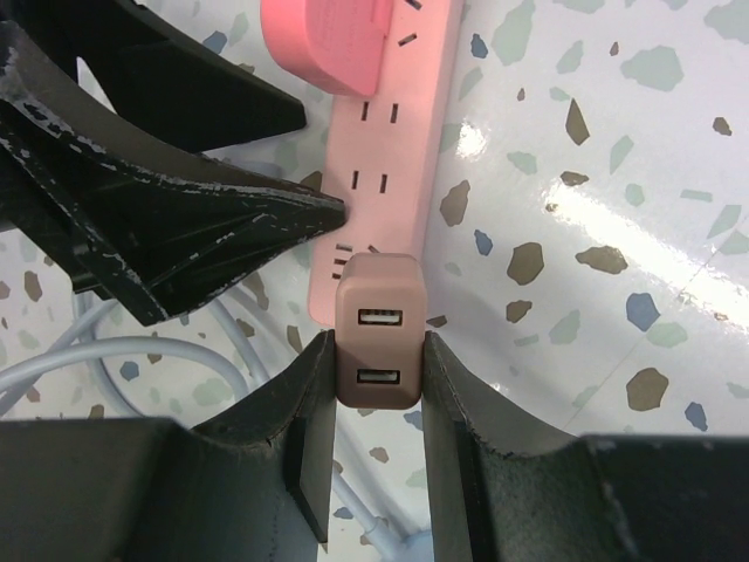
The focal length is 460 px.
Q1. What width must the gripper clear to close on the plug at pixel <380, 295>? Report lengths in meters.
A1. 0.025

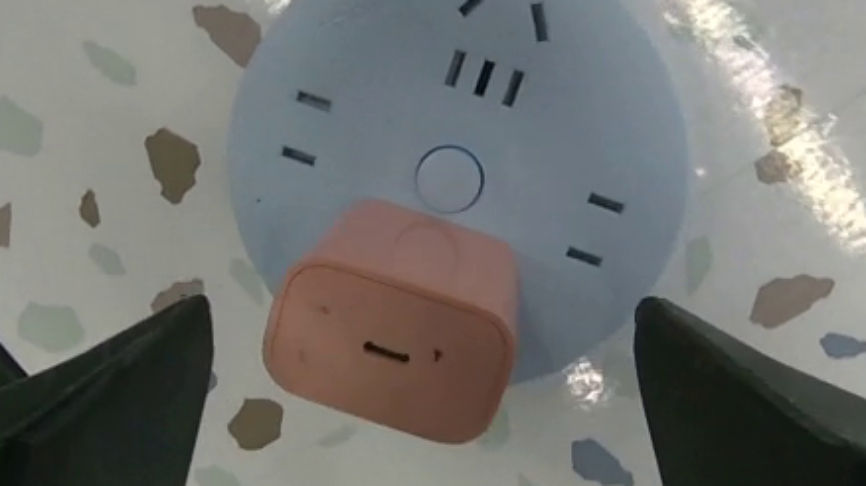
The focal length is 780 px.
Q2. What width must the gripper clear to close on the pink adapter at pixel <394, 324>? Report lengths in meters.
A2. 0.041

